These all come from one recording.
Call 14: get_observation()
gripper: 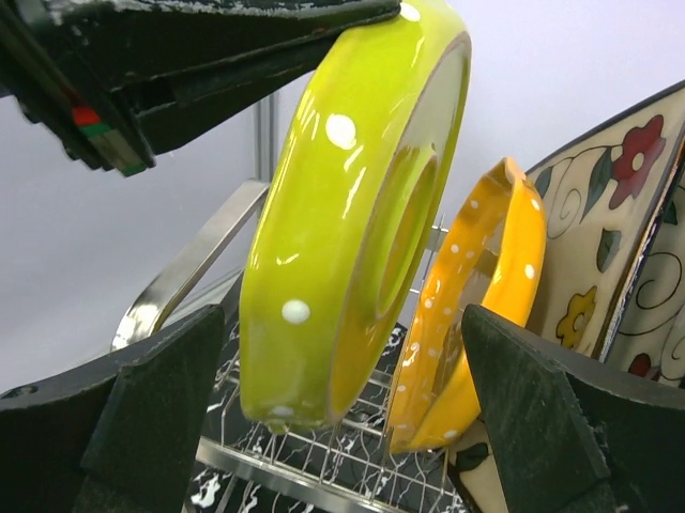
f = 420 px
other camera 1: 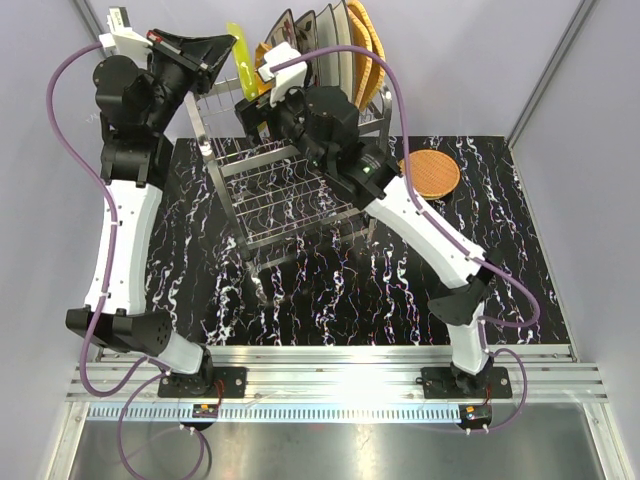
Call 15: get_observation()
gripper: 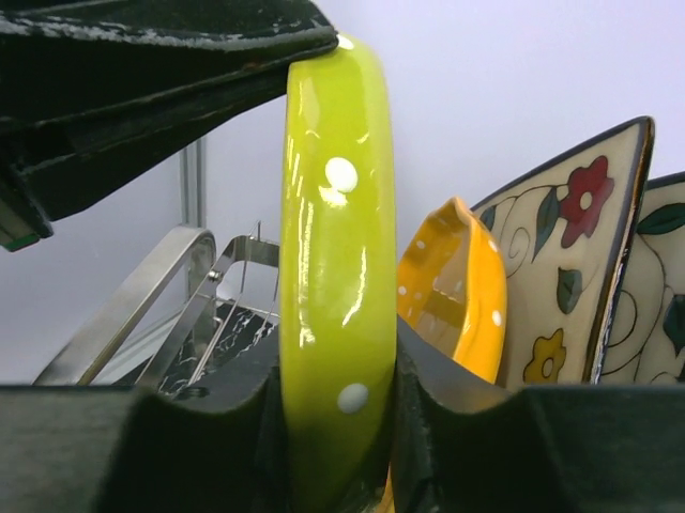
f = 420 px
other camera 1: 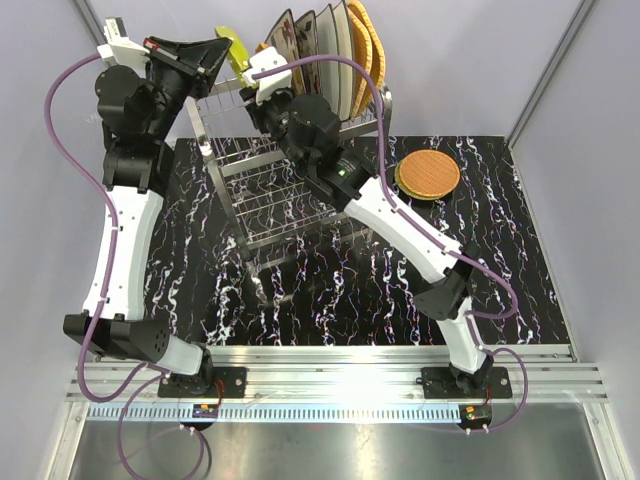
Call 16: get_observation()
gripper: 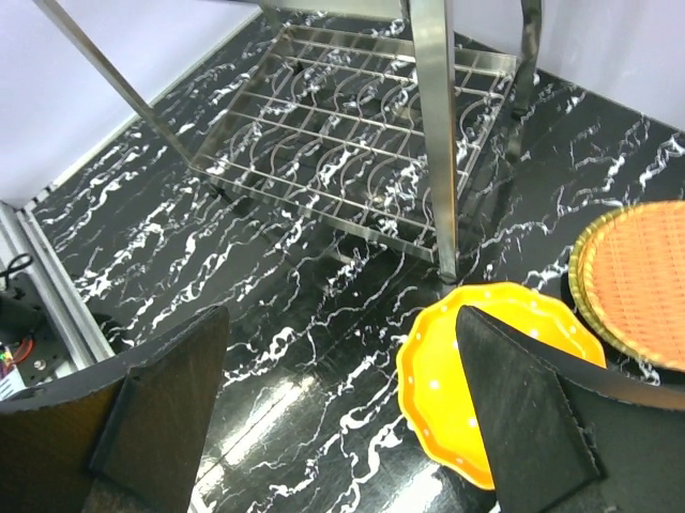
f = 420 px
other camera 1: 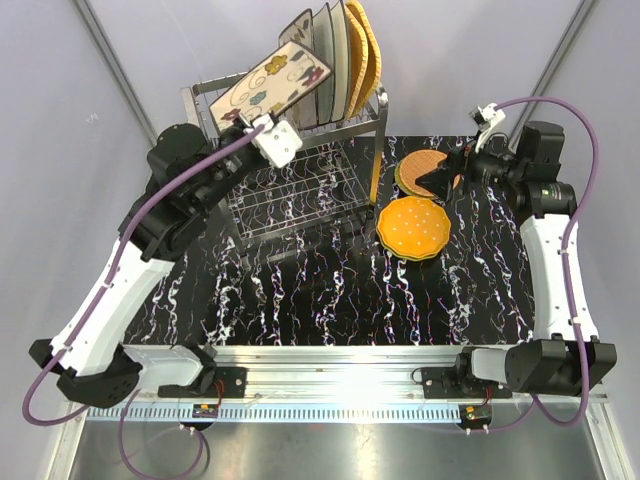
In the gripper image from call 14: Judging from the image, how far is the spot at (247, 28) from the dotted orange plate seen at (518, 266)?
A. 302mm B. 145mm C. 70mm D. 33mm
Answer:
B
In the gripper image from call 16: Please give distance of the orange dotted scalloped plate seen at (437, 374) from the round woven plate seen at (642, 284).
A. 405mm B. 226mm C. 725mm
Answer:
B
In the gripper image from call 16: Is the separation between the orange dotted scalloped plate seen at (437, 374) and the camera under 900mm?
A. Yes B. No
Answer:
A
